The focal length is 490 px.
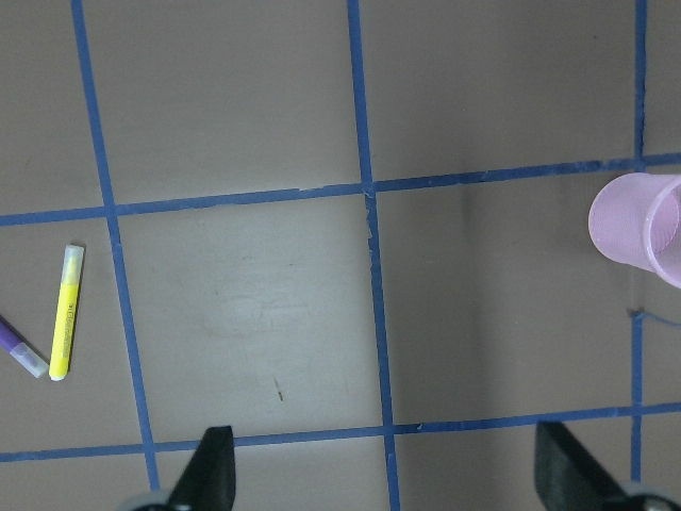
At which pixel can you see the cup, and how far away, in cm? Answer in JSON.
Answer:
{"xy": [638, 228], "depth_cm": 35.8}

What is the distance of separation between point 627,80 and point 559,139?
7.5 centimetres

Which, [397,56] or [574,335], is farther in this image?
[574,335]

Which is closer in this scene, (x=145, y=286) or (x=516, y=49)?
(x=516, y=49)

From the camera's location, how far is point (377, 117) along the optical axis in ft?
1.44

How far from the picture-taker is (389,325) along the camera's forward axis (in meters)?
0.47

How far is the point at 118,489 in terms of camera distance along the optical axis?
0.51 m

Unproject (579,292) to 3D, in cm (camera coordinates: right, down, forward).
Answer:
(21.8, 3.2, 45.6)

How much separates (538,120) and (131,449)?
503 millimetres

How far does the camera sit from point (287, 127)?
44.3 cm

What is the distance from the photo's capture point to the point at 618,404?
472 mm

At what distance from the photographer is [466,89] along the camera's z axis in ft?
1.42

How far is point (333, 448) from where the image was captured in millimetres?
491

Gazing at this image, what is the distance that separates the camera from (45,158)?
0.46m

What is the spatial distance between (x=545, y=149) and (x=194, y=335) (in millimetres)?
368

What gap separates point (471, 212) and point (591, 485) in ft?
1.16

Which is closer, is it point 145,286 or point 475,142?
point 475,142

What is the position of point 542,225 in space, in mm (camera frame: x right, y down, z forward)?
(180, -29, 448)
